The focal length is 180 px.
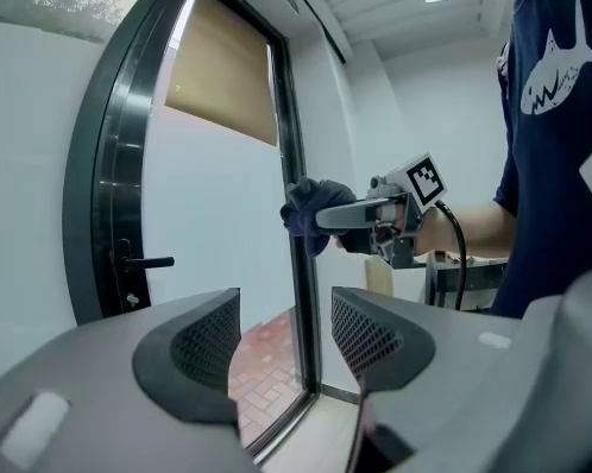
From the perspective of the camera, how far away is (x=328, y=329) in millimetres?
1004

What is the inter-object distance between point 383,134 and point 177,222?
140.7cm

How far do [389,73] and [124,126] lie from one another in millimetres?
1900

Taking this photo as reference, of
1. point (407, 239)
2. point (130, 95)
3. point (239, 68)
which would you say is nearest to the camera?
point (407, 239)

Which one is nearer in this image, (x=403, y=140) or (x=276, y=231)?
(x=276, y=231)

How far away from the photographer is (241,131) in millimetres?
642

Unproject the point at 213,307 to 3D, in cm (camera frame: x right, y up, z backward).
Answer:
(-3.5, -3.2, -7.2)

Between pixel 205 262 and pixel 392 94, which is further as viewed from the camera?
pixel 392 94

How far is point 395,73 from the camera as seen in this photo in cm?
107.3

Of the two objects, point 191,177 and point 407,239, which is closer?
point 407,239

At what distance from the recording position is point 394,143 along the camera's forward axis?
1.120 metres

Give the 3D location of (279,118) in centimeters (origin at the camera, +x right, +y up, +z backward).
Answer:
(-8.3, 65.8, -86.2)

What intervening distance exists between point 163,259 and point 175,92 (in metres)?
0.530

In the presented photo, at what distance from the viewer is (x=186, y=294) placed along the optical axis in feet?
1.588

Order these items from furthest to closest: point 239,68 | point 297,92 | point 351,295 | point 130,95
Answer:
point 297,92, point 239,68, point 130,95, point 351,295

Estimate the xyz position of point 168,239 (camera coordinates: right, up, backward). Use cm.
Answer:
(-35.8, -1.9, -44.0)

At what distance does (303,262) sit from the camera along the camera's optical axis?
0.990 metres

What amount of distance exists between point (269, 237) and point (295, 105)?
818 mm

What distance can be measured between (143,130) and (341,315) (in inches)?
23.65

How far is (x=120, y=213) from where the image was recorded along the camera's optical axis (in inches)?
12.47

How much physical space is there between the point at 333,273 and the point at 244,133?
32.24 inches

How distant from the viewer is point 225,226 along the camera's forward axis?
23.85 inches

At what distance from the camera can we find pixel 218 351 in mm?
74
